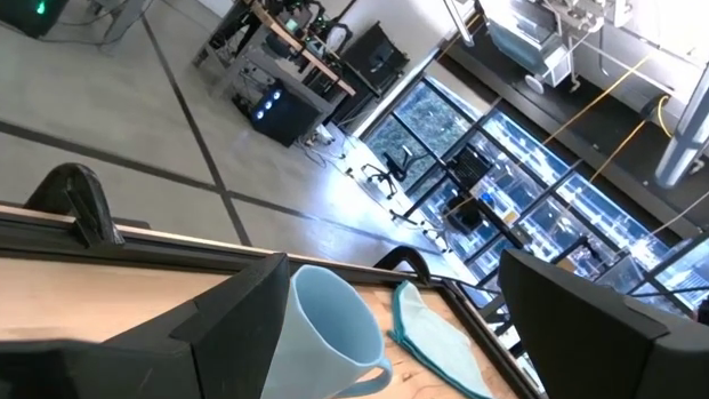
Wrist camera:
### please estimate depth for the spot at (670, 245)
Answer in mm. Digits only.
3985

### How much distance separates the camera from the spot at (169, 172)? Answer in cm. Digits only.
206.2

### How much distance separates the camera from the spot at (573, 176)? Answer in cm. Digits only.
457.0

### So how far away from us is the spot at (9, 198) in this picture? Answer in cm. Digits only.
125.5

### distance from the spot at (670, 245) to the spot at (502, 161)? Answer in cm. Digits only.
204.1

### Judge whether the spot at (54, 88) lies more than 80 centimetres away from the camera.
Yes.

